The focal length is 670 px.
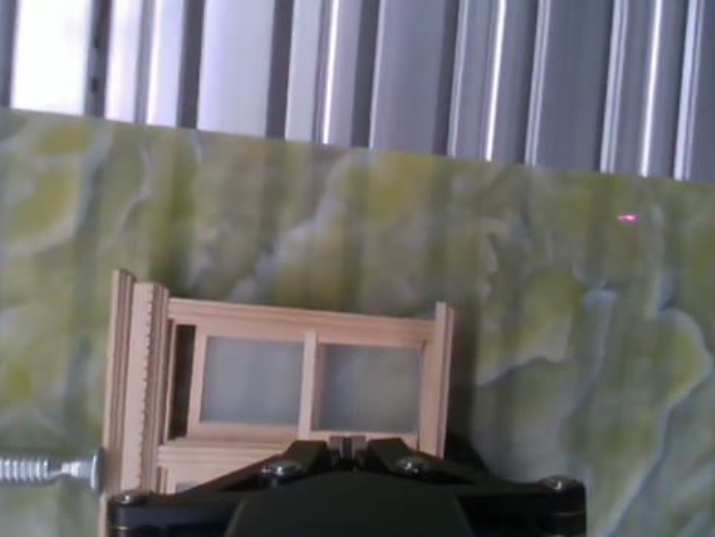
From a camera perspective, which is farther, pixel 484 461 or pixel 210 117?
pixel 484 461

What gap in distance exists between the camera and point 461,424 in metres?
0.327

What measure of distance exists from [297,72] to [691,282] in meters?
0.221

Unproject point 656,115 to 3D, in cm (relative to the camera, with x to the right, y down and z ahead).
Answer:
(14.9, -7.6, 33.5)

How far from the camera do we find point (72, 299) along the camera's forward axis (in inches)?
11.85

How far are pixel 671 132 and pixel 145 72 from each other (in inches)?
10.04

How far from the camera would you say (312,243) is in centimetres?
31.4

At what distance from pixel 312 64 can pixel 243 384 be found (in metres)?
0.151

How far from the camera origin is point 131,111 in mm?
303

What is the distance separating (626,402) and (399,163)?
0.164 m

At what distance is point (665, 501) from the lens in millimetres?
344

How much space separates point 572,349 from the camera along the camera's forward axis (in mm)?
333

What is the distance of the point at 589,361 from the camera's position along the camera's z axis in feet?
1.097

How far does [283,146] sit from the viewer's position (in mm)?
310

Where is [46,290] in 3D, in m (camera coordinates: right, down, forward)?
(-0.137, 0.010, 0.299)

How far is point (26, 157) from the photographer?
296mm

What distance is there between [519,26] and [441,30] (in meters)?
0.039

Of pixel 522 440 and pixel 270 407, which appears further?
pixel 522 440

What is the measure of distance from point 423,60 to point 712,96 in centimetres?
14.9

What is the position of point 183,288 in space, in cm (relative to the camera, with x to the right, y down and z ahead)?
(-7.9, 0.9, 30.7)
